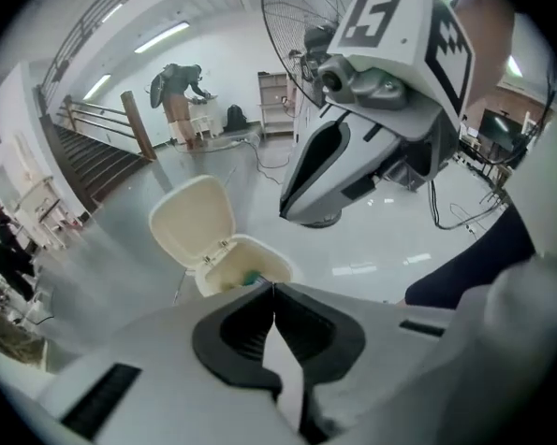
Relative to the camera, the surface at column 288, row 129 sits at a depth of nine feet.
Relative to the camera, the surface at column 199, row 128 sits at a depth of seven feet.
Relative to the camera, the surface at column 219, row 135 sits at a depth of eight feet.
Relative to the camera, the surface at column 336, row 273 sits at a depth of two feet.
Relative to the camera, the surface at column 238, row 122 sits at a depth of eight feet.
